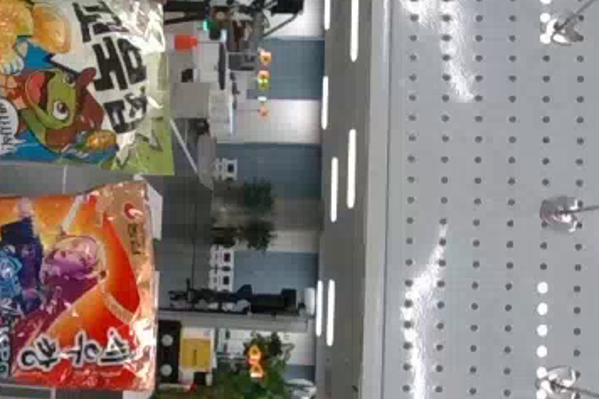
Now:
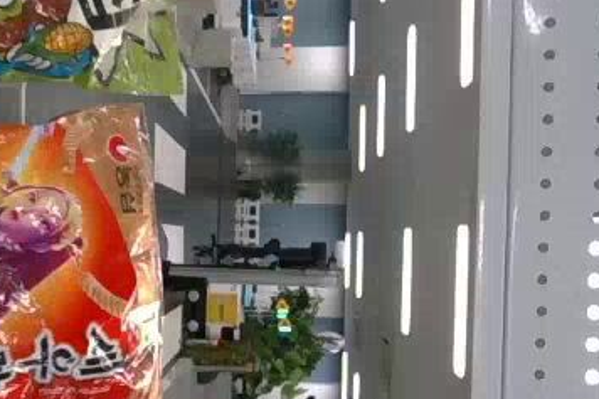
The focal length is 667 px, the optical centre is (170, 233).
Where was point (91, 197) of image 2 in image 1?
[112, 243]
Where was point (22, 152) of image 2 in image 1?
[69, 213]
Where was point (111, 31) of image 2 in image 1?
[128, 133]
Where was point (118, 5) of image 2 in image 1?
[133, 117]
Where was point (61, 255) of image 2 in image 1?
[92, 281]
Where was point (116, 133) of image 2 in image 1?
[128, 201]
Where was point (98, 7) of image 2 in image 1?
[120, 119]
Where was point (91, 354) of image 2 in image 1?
[110, 348]
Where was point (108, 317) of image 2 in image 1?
[121, 324]
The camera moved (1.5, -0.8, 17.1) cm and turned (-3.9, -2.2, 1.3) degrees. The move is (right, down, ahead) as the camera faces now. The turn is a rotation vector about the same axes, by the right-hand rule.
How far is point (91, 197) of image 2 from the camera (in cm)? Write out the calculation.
Same point in image 1: (112, 243)
Lens distortion: small
With the camera's turn undone = (112, 243) rotated by (3.9, 2.2, -1.3) degrees = (137, 199)
Parallax in x = 137 - 91 = 46 px
Pixels from centre = 137 - 170 = -33 px
Depth = (focal length · move right - pixels from centre · move ahead) / parallax = (667 · 1.5 - (-33) · 17.1) / 46 = (1000.5 - (-564.3)) / 46 = 1564.8 / 46 = 34.0 cm
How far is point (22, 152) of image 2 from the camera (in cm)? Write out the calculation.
Same point in image 1: (69, 213)
Lens distortion: small
With the camera's turn undone = (69, 213) rotated by (3.9, 2.2, -1.3) degrees = (94, 170)
Parallax in x = 94 - 22 = 72 px
Pixels from centre = 94 - 170 = -76 px
Depth = (focal length · move right - pixels from centre · move ahead) / parallax = (667 · 1.5 - (-76) · 17.1) / 72 = (1000.5 - (-1299.6)) / 72 = 2300.1 / 72 = 31.9 cm
